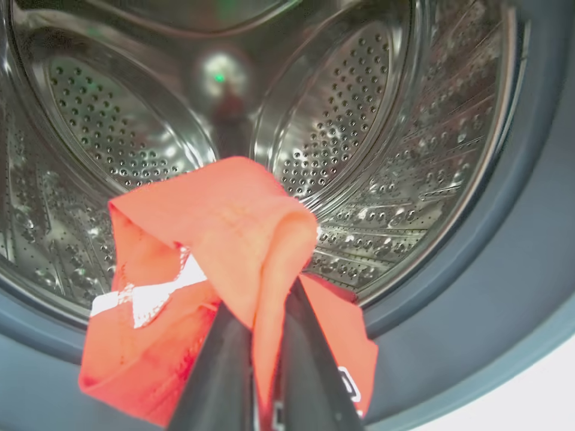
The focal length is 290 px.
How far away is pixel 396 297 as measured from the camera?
16.8 cm

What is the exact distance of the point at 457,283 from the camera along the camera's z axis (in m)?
0.143

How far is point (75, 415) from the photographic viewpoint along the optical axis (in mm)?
158

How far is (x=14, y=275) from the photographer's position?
0.193 meters

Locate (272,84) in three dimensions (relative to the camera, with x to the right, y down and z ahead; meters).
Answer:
(-0.019, -0.172, 0.393)

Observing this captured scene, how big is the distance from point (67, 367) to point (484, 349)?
24.1cm

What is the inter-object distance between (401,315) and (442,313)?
0.072ft

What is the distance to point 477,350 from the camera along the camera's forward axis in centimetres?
12.9

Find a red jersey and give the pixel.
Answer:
(217, 239)

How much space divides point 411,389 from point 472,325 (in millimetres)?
44

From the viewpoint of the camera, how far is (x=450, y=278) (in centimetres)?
14.7

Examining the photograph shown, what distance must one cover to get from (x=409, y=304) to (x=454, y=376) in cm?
3.8

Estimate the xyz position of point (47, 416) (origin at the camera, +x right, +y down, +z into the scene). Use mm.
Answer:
(-141, 118, 150)

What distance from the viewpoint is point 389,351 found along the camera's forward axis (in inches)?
6.36

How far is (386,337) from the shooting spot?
166mm
